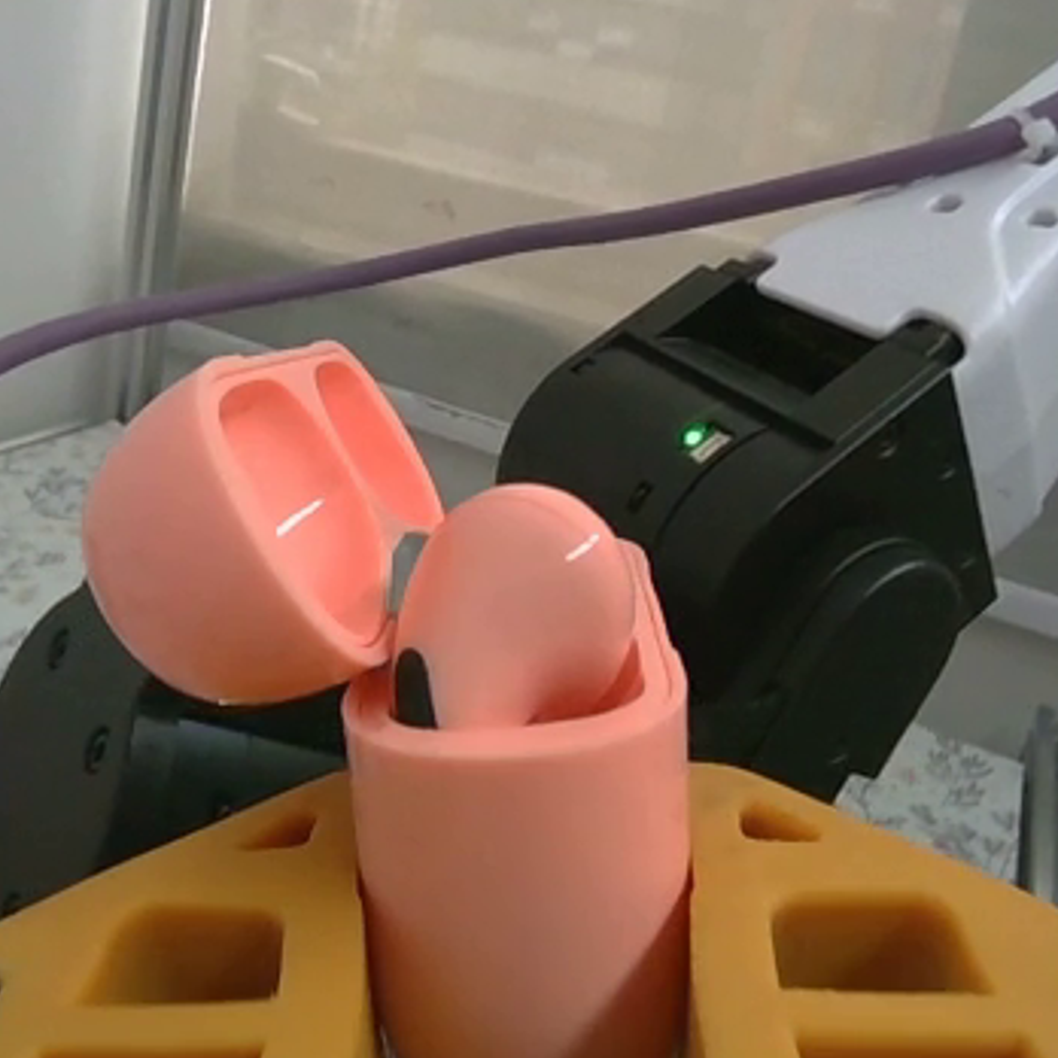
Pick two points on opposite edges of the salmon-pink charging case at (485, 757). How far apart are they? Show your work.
Real size ≈ 5.1 cm
Opposite edges: (225, 359), (676, 1048)
Size in pixels = √((676 - 225)² + (1048 - 359)²) = 823 px
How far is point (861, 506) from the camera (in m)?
0.195
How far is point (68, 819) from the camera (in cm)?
16.2
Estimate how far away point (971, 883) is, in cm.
7.2
